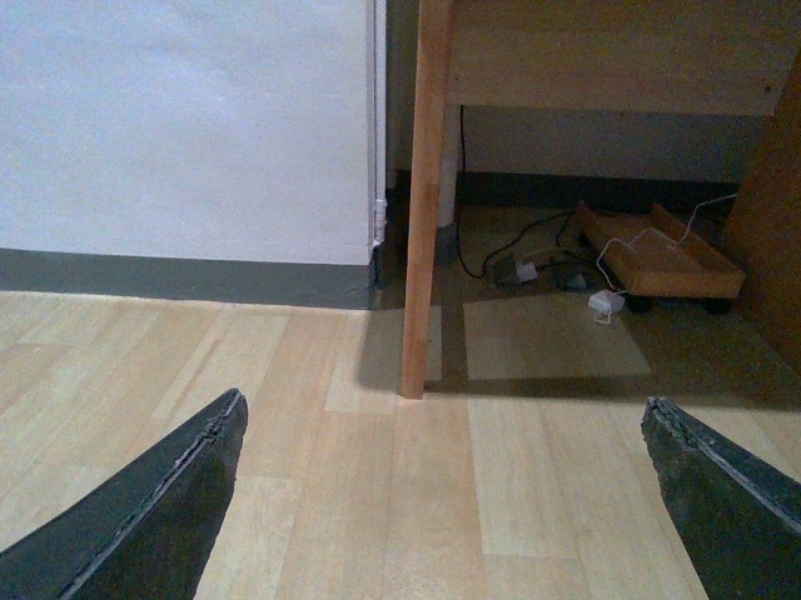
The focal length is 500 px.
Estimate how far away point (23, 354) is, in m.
0.938
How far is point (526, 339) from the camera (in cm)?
102.9
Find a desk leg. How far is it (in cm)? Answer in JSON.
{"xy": [416, 303], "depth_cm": 73.2}
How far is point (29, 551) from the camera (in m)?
0.061
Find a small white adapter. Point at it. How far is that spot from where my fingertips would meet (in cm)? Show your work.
Where the fingertips would meet: at (443, 412), depth ≈ 10.2 cm
Small white adapter: at (605, 300), depth ≈ 110.6 cm
Forward = object depth − fingertip depth = 110.6 − 10.2 = 100.4 cm
Right of the fingertips ≈ 44.7 cm
Down from the fingertips ≈ -3.6 cm
Total distance = √(forward² + right² + down²) = √(100.4² + 44.7² + (-3.6)²) = 110.0 cm
